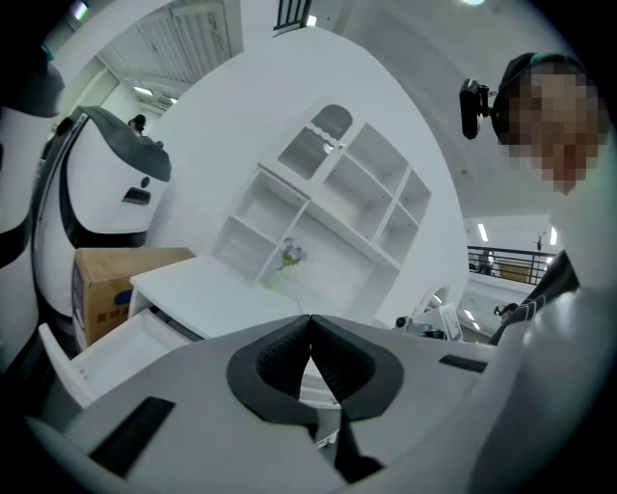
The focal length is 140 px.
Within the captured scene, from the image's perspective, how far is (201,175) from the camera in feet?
2.56

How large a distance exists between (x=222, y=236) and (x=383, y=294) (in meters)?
1.01

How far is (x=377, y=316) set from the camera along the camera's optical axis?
3.683 ft

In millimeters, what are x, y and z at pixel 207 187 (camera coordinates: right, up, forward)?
(-659, 381, 798)

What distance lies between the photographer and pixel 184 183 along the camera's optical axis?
75.7cm

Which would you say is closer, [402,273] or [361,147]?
[361,147]

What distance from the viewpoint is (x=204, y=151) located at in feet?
2.53

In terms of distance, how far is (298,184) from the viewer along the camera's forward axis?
2.121ft

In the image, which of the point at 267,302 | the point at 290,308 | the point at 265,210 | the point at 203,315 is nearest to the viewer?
the point at 203,315

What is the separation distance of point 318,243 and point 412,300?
3.727 feet

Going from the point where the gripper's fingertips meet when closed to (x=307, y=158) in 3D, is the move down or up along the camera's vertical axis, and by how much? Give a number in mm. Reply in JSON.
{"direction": "up", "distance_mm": 483}

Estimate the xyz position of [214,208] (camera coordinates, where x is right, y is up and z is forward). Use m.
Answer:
(-0.602, 0.237, 0.817)

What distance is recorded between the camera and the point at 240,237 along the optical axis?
0.85 meters

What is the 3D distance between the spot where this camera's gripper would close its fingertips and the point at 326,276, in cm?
90.2

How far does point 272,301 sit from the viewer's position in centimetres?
68.7

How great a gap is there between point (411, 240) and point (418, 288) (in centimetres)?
70.8

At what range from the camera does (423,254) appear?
1200mm

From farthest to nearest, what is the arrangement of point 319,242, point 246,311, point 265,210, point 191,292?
point 319,242 → point 265,210 → point 246,311 → point 191,292

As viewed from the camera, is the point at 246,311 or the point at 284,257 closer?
the point at 246,311

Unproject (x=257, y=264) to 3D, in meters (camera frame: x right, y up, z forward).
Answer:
(-0.320, -0.117, 0.875)

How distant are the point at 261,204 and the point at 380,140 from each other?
89.2cm

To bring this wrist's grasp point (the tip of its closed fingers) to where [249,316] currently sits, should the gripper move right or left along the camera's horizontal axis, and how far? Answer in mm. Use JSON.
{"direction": "left", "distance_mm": 214}

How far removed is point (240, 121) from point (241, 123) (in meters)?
0.02

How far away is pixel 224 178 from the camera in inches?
32.20

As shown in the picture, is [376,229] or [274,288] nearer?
[376,229]

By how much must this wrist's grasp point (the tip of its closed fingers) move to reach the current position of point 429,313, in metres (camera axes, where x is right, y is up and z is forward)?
(0.171, -0.047, 0.059)

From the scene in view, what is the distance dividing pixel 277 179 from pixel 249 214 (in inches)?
12.72
